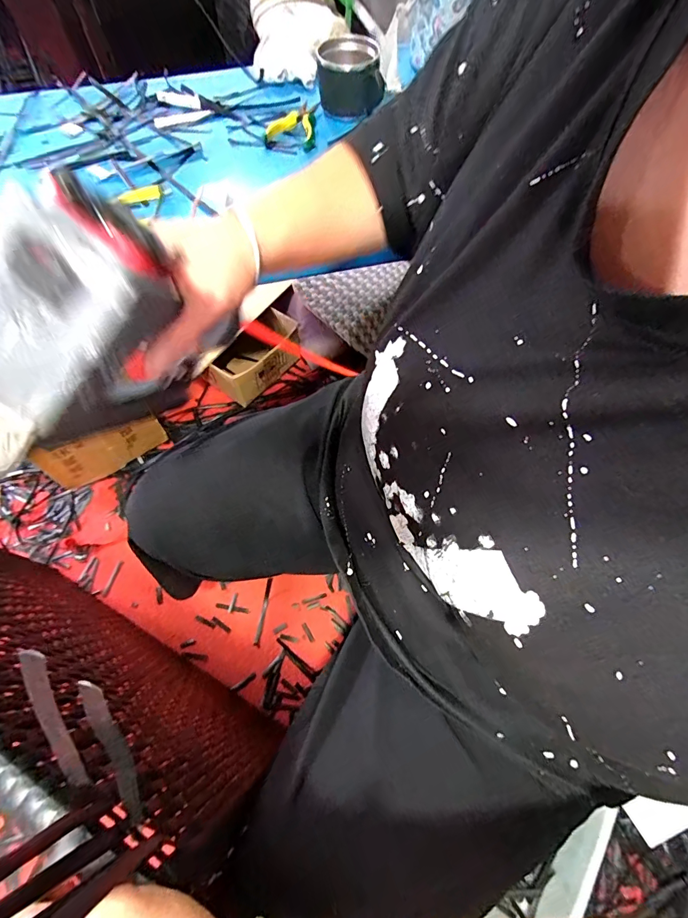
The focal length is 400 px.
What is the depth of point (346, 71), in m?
0.655
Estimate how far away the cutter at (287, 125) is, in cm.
69.7
